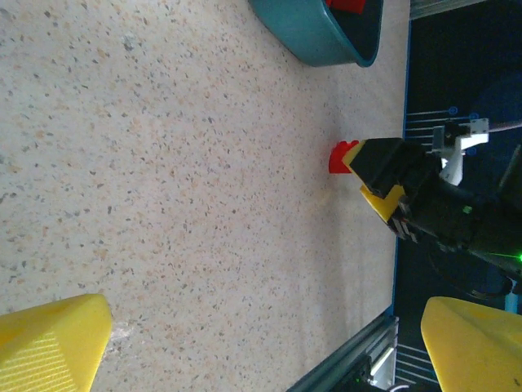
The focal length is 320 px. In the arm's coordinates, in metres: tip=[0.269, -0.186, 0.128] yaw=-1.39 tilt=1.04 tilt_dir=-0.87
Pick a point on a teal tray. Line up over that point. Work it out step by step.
Teal tray: pixel (322, 33)
Going straight down, the gripper lands at: (76, 258)
Error right in the picture ≈ 0.165 m
Error up in the picture ≈ 0.160 m
Picture right, in the arm's axes = (cos(yaw), sin(yaw)) = (cos(-1.39), sin(-1.39)) = (0.180, -0.984)
Picture up, in the arm's axes = (-sin(yaw), cos(yaw)) = (0.984, 0.180)
Move = error right * picture right + error up * picture up = 0.165 * (0.180, -0.984) + 0.160 * (0.984, 0.180) = (0.187, -0.134) m
Target = tip + move = (0.269, -0.186) + (0.187, -0.134) = (0.456, -0.320) m
Length of the move = sqrt(0.187^2 + (-0.134)^2) = 0.230 m
Lined up before the move (within 0.02 m)? 0.230 >= 0.02, so no
